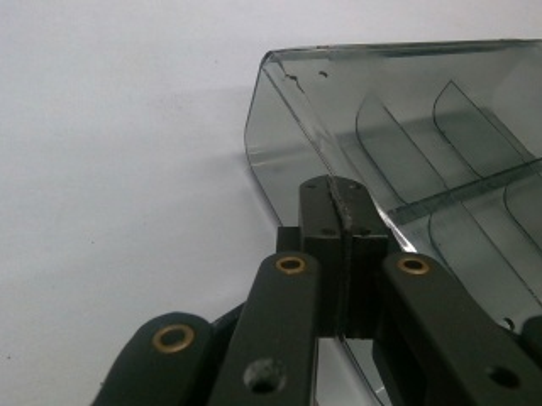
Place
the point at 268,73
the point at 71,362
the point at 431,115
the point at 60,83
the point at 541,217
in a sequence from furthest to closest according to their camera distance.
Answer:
the point at 431,115 > the point at 541,217 > the point at 60,83 > the point at 268,73 > the point at 71,362

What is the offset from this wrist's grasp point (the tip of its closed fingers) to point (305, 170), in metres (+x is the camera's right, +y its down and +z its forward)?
(-0.005, -0.013, 0.006)

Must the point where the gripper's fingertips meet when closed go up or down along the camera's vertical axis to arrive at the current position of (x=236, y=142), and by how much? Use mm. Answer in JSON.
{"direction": "up", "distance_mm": 29}

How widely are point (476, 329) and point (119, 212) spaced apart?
0.386 feet

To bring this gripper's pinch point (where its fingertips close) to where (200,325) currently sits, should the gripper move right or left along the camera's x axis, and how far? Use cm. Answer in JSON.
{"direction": "left", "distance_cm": 2.7}

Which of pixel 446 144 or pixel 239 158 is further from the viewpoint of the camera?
pixel 446 144

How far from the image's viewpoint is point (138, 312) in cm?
11.6

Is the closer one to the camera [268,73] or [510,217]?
[268,73]

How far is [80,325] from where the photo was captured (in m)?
0.110

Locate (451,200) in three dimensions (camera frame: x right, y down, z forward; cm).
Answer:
(8.8, -0.1, 17.3)

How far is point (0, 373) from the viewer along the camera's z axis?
0.326 feet

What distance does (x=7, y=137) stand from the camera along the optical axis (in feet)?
0.459

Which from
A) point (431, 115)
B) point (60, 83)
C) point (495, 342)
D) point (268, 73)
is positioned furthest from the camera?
point (431, 115)

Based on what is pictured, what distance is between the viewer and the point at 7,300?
4.30 inches

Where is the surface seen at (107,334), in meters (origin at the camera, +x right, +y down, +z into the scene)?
(-0.048, 0.039, 0.111)

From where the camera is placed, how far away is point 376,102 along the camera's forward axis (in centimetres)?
18.3

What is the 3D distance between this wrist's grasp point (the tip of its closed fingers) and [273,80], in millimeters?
48

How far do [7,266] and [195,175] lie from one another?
0.068 m

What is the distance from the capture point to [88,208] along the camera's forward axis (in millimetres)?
132

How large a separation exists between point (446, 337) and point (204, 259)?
3.66 inches

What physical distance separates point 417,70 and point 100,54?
0.153m

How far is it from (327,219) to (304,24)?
0.651 feet

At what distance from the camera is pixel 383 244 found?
0.079 metres

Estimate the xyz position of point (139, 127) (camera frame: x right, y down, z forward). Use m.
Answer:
(-0.055, -0.032, 0.158)

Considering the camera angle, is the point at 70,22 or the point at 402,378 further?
the point at 70,22

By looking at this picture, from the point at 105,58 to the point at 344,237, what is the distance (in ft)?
0.506

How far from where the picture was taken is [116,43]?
7.27 inches
